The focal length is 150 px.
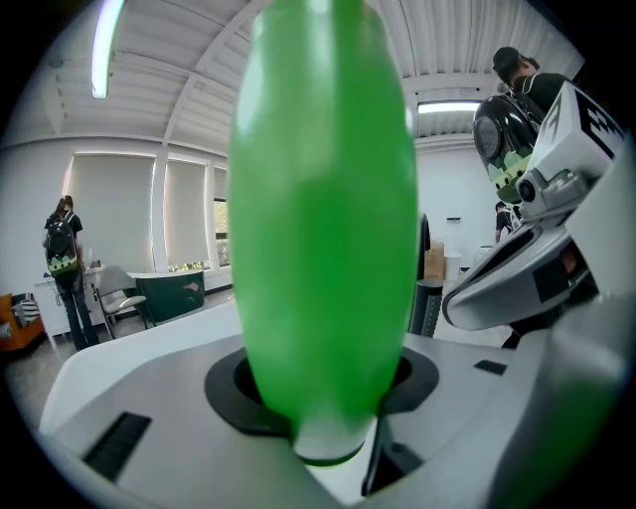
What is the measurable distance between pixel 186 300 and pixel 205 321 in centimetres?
178.8

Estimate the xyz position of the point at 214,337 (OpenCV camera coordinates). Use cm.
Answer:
(-38.1, 31.1, 44.0)

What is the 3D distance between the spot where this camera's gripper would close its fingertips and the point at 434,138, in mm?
3429

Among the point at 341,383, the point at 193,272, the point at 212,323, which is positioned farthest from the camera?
the point at 193,272

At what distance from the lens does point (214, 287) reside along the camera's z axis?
2415 millimetres

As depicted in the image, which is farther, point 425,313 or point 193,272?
point 193,272

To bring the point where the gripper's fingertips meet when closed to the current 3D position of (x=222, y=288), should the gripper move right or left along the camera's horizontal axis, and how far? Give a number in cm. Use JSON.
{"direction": "left", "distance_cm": 185.2}

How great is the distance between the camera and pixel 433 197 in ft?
7.79

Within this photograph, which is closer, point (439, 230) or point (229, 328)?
point (229, 328)

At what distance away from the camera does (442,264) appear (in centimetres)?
187.3

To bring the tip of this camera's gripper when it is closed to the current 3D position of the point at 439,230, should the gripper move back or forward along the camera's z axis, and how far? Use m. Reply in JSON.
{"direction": "forward", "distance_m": 2.288}

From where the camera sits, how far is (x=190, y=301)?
163.5cm

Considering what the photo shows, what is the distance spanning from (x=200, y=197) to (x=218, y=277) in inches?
61.74

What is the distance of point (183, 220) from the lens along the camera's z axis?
2052 millimetres

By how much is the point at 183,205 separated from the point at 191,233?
518 mm

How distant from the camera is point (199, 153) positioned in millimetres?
2060

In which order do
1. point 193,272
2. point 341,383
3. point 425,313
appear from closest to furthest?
point 341,383, point 425,313, point 193,272

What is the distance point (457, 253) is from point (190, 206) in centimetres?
471.1

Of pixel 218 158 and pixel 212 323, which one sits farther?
pixel 218 158

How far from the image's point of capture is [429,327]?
0.13m

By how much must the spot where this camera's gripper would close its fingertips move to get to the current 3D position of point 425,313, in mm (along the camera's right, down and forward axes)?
(106, 11, 23)

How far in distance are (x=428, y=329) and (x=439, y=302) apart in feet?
0.11

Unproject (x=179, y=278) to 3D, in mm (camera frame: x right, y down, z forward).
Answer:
(-1799, 338, 1511)

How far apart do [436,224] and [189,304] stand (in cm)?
431.0

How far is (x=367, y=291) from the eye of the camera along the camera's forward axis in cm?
5.0

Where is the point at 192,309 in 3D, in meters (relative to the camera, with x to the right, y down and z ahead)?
(-1.758, 0.795, 1.649)

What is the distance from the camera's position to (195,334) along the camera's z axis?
0.40 meters
